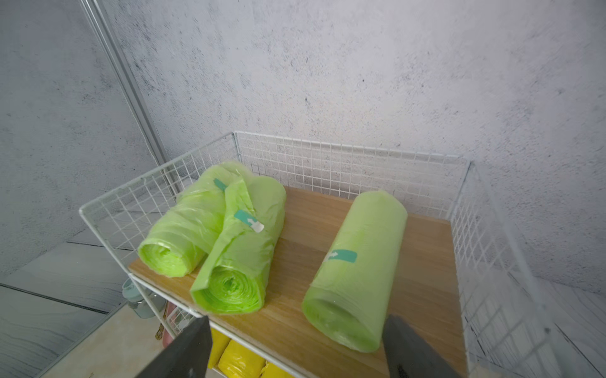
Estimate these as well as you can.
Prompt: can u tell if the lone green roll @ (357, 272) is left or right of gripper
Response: right

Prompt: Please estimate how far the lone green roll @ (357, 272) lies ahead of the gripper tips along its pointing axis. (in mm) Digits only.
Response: 47

